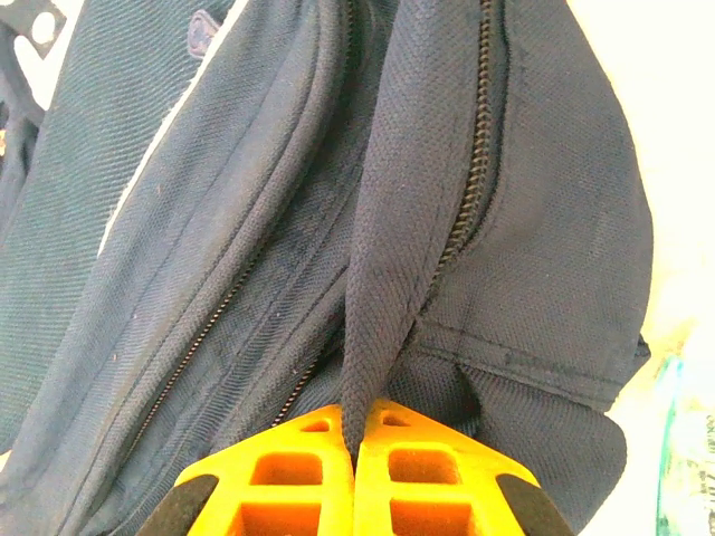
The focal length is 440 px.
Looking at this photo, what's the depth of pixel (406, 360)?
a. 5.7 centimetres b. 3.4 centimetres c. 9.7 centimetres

c

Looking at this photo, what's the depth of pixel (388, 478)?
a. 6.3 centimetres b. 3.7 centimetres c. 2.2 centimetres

a

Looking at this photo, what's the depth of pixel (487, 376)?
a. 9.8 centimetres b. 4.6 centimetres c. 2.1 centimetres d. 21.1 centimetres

a

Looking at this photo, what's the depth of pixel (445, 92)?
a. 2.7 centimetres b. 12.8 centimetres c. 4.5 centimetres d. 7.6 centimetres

d

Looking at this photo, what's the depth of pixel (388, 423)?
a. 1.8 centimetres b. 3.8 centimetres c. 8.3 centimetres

c

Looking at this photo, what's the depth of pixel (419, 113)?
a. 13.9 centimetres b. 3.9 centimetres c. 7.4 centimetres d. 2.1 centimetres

c

